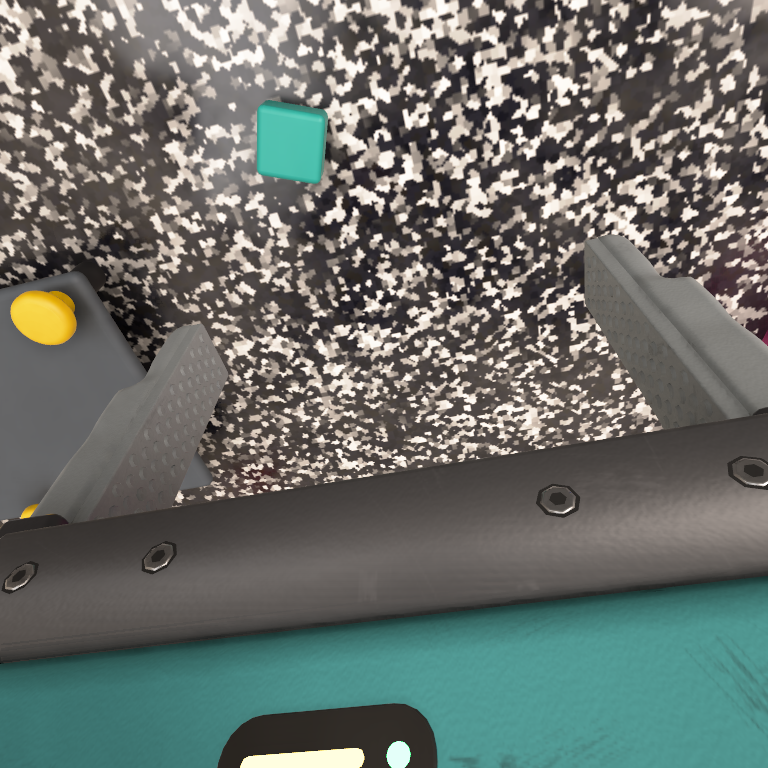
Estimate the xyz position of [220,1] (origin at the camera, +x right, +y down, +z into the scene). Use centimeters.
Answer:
(-6.8, -15.9, 21.3)

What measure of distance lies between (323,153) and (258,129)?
3.0 centimetres

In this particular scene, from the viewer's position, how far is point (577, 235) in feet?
0.89

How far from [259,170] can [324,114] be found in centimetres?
3.9

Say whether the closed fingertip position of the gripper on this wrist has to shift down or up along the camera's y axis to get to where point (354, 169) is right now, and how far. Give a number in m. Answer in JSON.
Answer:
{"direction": "up", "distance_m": 0.085}

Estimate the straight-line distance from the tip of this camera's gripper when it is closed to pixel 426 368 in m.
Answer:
0.17

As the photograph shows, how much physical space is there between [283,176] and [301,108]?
0.03m

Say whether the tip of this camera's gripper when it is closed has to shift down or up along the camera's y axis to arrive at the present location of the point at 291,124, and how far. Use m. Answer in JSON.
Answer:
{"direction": "up", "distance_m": 0.093}

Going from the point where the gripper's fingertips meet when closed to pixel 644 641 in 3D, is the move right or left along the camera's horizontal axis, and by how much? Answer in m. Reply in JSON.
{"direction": "right", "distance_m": 0.021}

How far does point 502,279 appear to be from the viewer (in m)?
0.29

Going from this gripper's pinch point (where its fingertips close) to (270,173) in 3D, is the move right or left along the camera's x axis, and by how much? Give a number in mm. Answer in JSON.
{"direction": "left", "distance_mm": 54}

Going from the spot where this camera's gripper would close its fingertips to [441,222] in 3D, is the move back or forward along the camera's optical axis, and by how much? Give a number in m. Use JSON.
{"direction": "forward", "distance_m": 0.117}

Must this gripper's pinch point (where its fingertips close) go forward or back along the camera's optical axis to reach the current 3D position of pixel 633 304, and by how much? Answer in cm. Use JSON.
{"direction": "back", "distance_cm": 4.2}

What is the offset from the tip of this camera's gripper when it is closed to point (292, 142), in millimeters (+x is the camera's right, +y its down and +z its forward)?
(-43, -87, 77)

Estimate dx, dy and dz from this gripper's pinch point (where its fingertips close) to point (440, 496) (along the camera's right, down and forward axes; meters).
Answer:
(0.005, 0.035, -0.088)

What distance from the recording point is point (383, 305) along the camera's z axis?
11.71 inches

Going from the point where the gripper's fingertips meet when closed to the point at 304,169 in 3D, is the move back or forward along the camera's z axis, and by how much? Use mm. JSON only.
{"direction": "forward", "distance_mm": 84}

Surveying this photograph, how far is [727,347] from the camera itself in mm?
90

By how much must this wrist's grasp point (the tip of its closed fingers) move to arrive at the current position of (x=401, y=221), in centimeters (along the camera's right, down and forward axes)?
(0.7, -6.4, 11.7)

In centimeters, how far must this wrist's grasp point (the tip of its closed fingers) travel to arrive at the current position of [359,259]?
13.9
